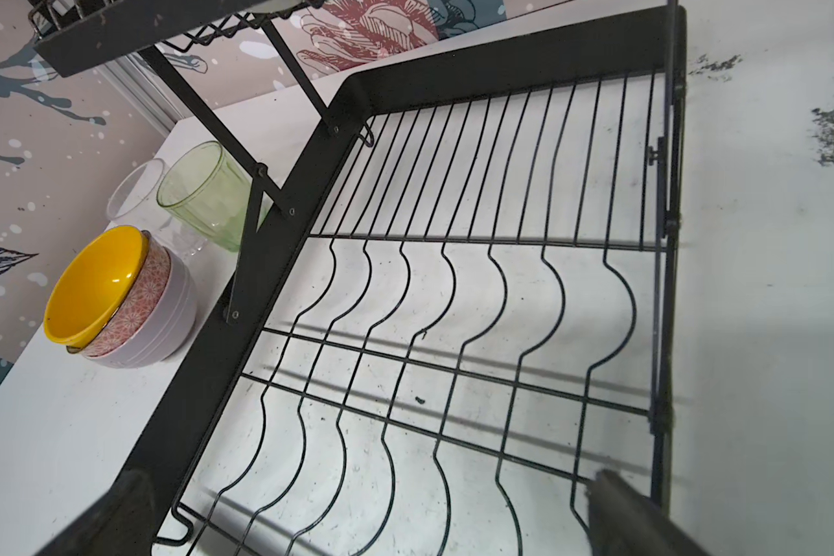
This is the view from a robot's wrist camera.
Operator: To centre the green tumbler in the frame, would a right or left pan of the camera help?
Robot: Left.
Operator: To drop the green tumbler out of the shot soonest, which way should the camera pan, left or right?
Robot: Right.
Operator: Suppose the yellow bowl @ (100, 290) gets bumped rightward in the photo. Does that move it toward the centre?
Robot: Yes.
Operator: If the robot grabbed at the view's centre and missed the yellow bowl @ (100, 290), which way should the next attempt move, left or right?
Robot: Left.
